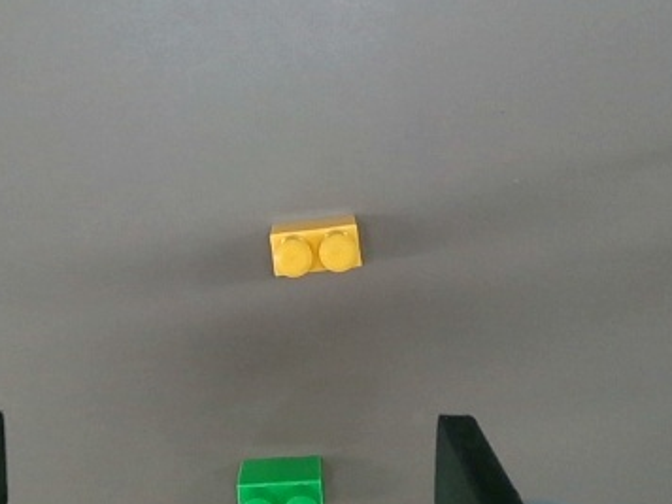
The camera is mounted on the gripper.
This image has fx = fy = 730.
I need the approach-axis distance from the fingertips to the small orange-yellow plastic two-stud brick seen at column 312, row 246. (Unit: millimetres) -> For the fingertips to be even with the small orange-yellow plastic two-stud brick seen at column 312, row 246, the arm must advance 352 millimetres.
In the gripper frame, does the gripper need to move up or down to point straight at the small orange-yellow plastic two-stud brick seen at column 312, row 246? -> For pointing at the small orange-yellow plastic two-stud brick seen at column 312, row 246, the required vertical shift in the tool frame is down.
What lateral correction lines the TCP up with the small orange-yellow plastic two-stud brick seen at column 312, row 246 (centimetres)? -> The arm's lateral step to align the jaws with the small orange-yellow plastic two-stud brick seen at column 312, row 246 is 3.9 centimetres right.
